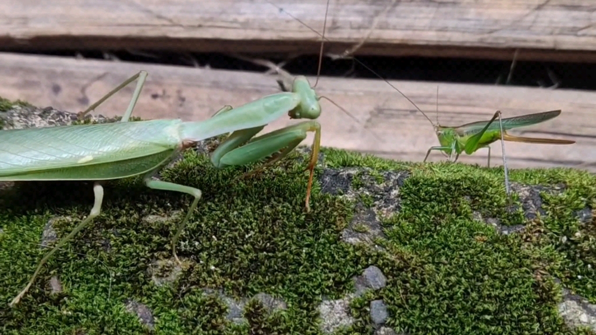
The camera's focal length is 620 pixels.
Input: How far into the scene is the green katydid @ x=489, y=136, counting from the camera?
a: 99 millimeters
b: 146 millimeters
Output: b: 146 millimeters
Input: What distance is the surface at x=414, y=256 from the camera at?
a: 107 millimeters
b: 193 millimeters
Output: a: 107 millimeters
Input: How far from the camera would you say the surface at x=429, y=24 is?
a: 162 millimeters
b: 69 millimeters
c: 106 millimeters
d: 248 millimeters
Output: a: 162 millimeters
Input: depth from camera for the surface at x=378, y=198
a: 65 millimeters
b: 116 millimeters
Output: b: 116 millimeters
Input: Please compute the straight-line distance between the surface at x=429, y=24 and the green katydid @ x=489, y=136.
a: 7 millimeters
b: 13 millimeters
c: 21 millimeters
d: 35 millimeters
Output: d: 35 millimeters
